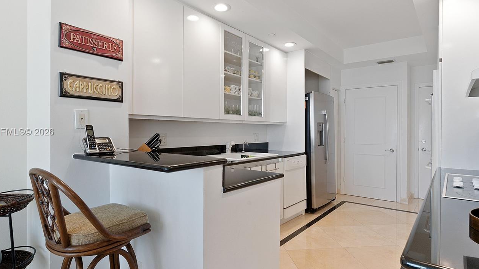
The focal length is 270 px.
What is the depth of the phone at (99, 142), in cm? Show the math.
Edges: (84, 148), (115, 149)
Actual size parallel to the image plane ≈ 20.1 cm
Size in pixels = √((115 − 84)² + (149 − 148)²) = 31 px
Depth = focal length × actual size / size in pixels = 270 × 20.1 / 31 = 175.1 cm
